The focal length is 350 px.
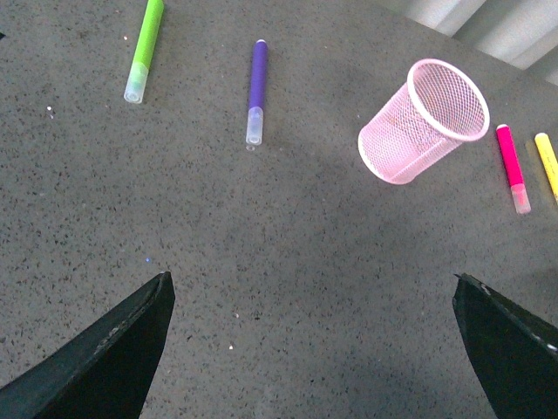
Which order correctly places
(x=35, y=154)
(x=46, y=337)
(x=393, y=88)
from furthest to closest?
(x=393, y=88) → (x=35, y=154) → (x=46, y=337)

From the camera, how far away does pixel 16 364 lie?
0.698 feet

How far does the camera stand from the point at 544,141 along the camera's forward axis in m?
0.506

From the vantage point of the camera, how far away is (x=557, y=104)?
586mm

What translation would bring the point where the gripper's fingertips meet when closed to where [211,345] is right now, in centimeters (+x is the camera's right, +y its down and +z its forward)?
(-5.8, 7.4, 15.3)

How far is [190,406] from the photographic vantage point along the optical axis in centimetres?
23.5

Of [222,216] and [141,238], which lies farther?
[222,216]

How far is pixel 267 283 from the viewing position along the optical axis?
0.288 metres

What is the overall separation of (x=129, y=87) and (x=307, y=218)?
7.88 inches

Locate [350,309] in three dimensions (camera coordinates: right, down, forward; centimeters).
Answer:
(6.3, 8.3, 30.4)

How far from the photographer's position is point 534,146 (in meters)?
0.510

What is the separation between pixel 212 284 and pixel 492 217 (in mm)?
342

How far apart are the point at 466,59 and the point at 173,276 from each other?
55.1 cm

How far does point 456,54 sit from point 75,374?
63.5cm

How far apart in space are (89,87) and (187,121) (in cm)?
8.8

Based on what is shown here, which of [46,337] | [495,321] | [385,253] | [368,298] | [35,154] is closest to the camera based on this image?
[495,321]

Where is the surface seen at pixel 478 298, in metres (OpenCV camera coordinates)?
(0.052, 0.022, 0.089)

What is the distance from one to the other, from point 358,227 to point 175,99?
0.214 m

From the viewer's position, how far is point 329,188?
1.142 feet

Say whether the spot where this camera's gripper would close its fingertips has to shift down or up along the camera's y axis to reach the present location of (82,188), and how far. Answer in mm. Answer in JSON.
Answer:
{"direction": "up", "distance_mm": 42}

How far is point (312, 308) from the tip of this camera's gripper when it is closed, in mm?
200

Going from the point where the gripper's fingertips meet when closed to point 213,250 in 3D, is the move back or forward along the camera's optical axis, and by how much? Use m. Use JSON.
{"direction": "forward", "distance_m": 0.182}

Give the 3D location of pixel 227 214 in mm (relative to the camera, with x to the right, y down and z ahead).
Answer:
(-44, 0, 299)

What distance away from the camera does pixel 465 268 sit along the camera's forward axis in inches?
14.45

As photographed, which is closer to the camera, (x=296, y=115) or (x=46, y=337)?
(x=46, y=337)

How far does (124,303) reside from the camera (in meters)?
0.082

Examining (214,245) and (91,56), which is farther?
(91,56)
